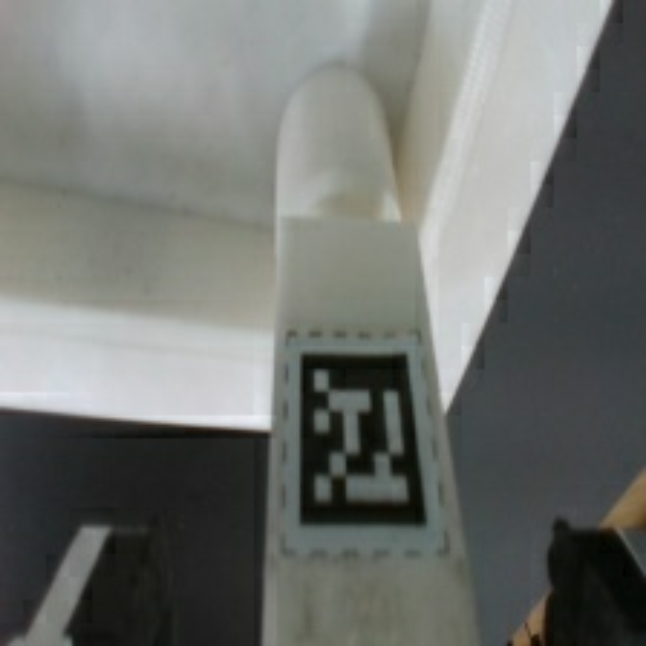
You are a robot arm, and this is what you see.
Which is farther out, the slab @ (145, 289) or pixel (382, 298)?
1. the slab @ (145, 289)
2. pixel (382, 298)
1

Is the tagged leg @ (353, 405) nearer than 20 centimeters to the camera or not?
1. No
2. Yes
2

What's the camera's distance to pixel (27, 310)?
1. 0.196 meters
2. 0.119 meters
2

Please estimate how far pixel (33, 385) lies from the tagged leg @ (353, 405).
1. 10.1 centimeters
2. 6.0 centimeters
1

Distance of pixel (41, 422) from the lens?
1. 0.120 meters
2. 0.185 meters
2

